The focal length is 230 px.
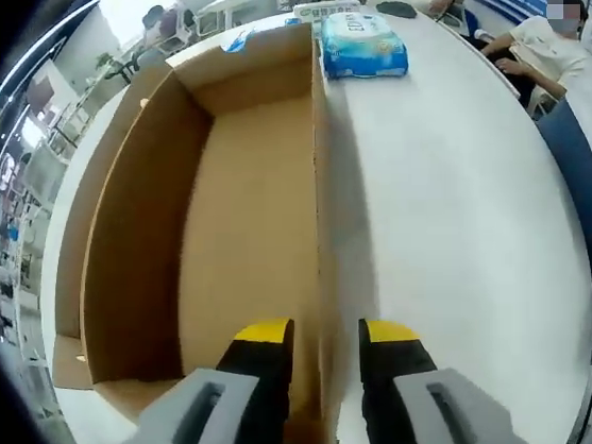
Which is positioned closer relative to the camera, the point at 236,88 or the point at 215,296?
the point at 215,296

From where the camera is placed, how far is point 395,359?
65 mm

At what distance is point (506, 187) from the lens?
13.7 centimetres

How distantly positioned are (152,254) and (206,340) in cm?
8.1

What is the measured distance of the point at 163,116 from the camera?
0.170 m

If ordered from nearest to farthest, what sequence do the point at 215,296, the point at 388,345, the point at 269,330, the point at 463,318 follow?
the point at 388,345 < the point at 269,330 < the point at 463,318 < the point at 215,296

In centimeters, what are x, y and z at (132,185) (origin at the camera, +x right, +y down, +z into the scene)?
(-13.1, -2.8, 14.1)

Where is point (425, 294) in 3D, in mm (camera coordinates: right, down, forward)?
(88, 51, 130)

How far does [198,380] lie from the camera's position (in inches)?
2.23

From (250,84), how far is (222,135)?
0.207 feet

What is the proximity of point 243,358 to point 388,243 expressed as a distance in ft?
0.397

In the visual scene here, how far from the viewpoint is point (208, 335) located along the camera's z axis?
5.93 inches

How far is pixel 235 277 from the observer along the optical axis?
16.3cm

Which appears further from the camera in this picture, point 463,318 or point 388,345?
point 463,318

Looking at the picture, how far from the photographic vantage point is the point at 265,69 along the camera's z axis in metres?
0.187

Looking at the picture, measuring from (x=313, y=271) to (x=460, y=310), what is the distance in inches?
4.43

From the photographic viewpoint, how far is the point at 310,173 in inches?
7.15

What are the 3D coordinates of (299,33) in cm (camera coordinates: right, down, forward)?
(-0.3, -16.8, 14.8)

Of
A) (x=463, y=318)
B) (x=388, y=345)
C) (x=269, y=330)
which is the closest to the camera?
(x=388, y=345)

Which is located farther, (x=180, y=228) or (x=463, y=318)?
(x=180, y=228)

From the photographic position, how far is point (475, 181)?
0.148 m

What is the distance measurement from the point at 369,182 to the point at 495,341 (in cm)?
16.8

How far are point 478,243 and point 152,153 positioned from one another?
0.918 feet
